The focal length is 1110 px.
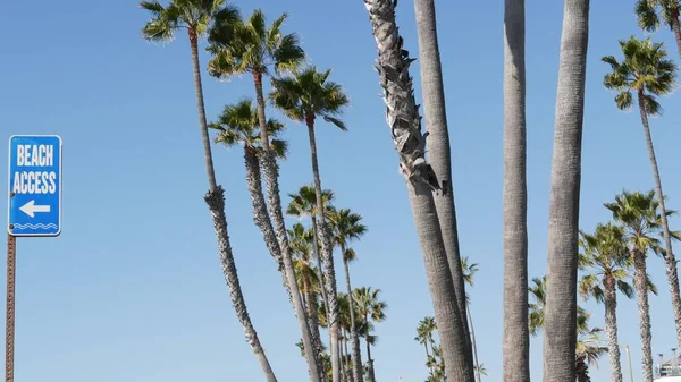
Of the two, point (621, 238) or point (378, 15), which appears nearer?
point (378, 15)

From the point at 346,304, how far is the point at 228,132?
3145 cm

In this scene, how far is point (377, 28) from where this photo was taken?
1260 cm

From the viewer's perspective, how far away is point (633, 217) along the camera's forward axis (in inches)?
2041

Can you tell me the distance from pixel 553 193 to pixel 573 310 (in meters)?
1.27

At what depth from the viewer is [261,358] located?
117ft

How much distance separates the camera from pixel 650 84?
4781cm

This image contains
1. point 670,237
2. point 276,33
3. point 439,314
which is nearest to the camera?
point 439,314

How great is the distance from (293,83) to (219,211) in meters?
8.04

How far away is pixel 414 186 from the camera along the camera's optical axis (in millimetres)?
11875

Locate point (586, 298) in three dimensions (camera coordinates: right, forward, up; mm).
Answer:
(12100, 54875, -5310)

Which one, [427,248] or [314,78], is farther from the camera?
[314,78]

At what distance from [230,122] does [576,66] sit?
30.3 m

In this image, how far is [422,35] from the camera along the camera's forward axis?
44.2ft

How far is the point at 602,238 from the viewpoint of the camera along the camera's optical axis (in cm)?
5341

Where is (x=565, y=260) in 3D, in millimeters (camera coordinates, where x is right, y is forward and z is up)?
(2383, 11789, -732)

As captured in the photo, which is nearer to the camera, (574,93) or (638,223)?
(574,93)

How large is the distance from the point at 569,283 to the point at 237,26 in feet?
90.6

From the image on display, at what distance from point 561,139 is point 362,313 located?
66.5 m

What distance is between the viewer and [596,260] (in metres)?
54.0

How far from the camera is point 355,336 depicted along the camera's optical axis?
5369cm

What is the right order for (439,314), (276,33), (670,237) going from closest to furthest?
(439,314) < (276,33) < (670,237)

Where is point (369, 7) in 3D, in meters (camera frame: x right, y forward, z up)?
(0.33, 12.76, 2.10)
